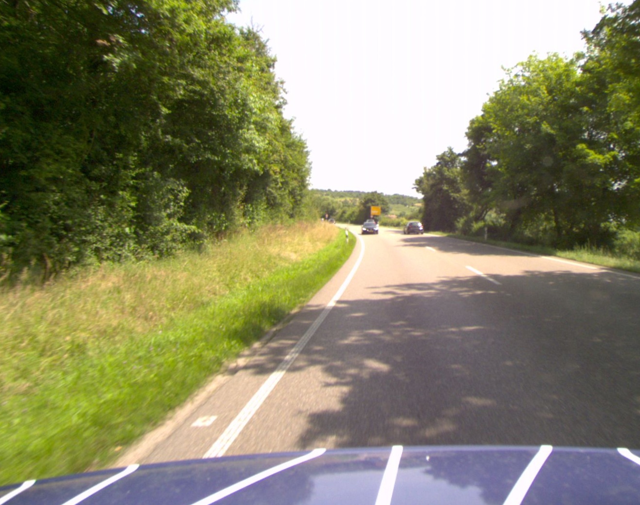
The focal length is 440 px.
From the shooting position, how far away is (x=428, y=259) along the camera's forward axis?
17894mm

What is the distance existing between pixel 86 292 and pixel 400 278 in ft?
24.7

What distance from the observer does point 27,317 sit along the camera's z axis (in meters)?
6.67

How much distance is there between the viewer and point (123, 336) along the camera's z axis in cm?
714

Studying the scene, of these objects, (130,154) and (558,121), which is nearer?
(130,154)

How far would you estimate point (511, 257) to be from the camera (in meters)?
17.5

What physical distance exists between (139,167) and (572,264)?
544 inches

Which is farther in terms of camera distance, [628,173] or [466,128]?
[466,128]

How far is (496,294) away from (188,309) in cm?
637

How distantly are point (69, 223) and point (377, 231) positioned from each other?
4145 centimetres

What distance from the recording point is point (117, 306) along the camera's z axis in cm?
812

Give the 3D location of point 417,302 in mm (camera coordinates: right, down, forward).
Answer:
(2032, 1018, 8752)

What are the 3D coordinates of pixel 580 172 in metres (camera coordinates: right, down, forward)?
(11.22, -3.40, 17.09)

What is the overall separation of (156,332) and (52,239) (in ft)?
11.8

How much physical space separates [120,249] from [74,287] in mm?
1999

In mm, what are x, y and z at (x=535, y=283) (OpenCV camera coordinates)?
(5382, 795, 10239)

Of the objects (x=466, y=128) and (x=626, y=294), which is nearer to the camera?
(x=626, y=294)

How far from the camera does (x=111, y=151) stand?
38.7ft

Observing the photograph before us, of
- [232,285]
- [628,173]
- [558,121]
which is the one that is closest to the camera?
[232,285]

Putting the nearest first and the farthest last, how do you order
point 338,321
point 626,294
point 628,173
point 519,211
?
point 338,321, point 626,294, point 628,173, point 519,211

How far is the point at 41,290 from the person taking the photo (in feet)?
29.6

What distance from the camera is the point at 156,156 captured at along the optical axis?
13.3m

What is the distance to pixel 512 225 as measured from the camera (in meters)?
31.6
